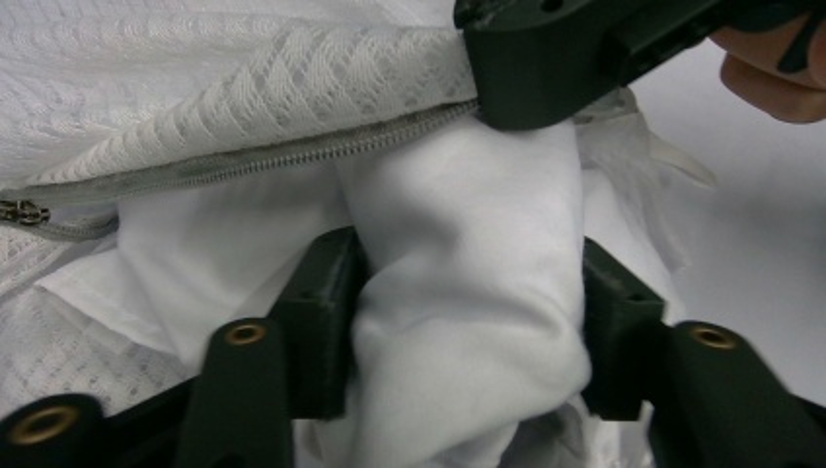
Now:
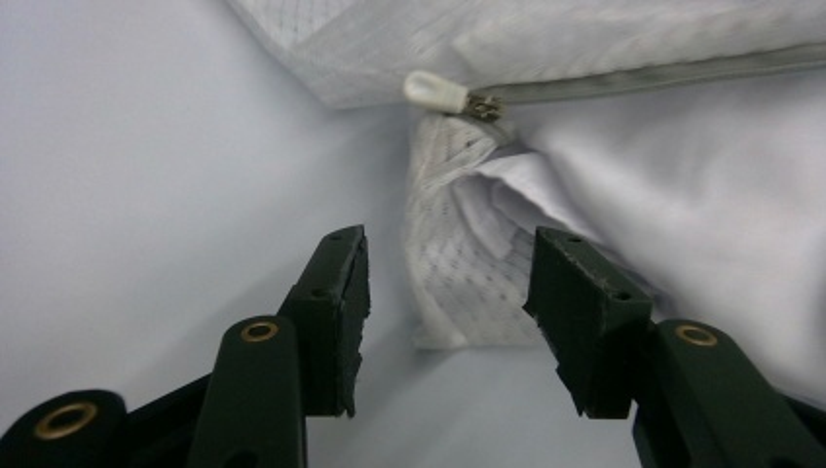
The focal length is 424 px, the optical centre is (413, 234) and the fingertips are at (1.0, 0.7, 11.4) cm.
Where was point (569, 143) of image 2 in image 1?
[137, 242]
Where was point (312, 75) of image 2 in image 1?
out of view
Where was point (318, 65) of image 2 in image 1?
out of view
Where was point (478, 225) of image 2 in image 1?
[86, 328]
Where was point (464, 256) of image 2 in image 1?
[72, 360]
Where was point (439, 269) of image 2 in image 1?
[30, 382]
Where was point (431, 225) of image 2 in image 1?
[17, 336]
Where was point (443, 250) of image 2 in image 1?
[41, 360]
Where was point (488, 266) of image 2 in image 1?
[99, 365]
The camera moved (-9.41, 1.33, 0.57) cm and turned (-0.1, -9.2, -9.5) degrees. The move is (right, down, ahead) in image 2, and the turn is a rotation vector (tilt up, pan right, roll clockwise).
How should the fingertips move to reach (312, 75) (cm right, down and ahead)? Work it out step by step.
Same point in image 1: out of view, so can't triangulate
Depth by eye ≈ 16.8 cm
Right of the camera = (x - centre x) · depth / focal length = (312 - 413) · 16.8 / 424 = -4.0 cm
Down from the camera = (y - centre y) · depth / focal length = (75 - 234) · 16.8 / 424 = -6.3 cm
Offset = (right, down, depth) - fingertips = (-4.0, -6.3, 16.8) - (1.0, 0.7, 11.4) = (-5.0, -7.0, 5.4) cm
Between the fingers? no
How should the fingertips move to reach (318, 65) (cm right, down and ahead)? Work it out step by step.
Same point in image 1: out of view, so can't triangulate
Depth by eye ≈ 16.3 cm
Right of the camera = (x - centre x) · depth / focal length = (318 - 413) · 16.3 / 424 = -3.7 cm
Down from the camera = (y - centre y) · depth / focal length = (65 - 234) · 16.3 / 424 = -6.5 cm
Offset = (right, down, depth) - fingertips = (-3.7, -6.5, 16.3) - (1.0, 0.7, 11.4) = (-4.7, -7.2, 4.9) cm
Between the fingers? no
